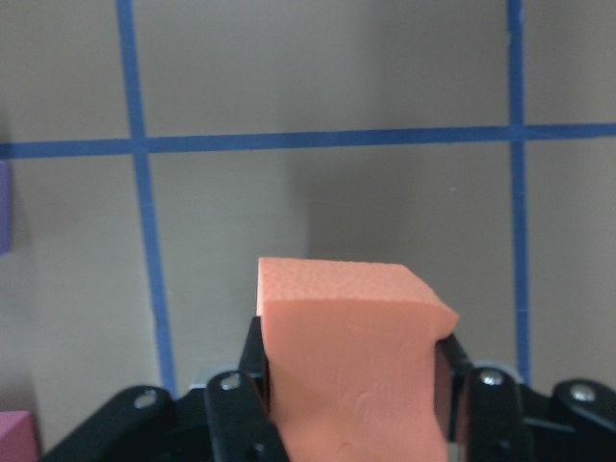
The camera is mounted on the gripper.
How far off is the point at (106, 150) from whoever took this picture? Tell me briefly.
Maybe 285 mm.

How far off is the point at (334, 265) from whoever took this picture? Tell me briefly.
Maybe 173 mm.

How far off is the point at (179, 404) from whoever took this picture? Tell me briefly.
Maybe 108 mm.

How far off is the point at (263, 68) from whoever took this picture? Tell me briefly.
Maybe 281 mm.

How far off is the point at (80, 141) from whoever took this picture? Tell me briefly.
Maybe 284 mm.

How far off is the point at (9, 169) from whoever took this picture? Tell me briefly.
Maybe 283 mm.

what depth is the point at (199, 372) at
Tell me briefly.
About 305 mm from the camera.

